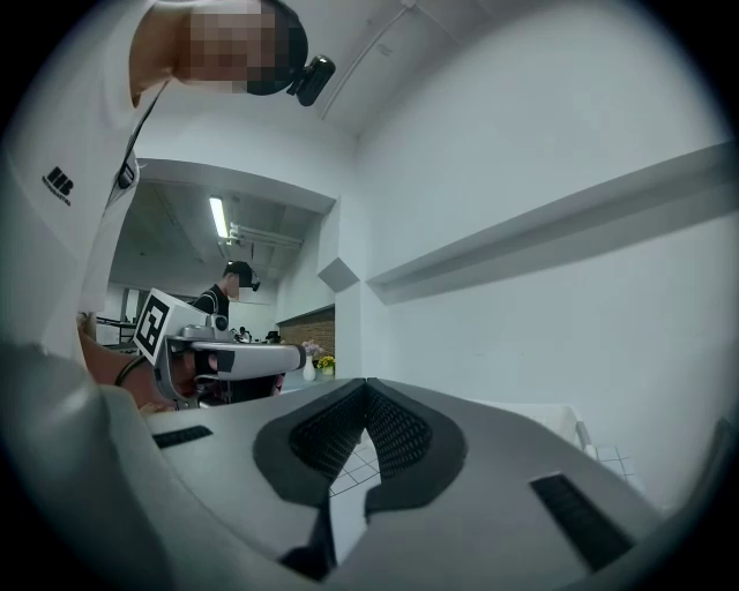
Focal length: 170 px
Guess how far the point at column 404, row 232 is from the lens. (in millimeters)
847 mm
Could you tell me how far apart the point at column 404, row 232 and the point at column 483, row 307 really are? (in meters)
0.511 m
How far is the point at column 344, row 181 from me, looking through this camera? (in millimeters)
1332 mm
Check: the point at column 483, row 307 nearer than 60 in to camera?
yes
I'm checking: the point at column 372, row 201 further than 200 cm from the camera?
no
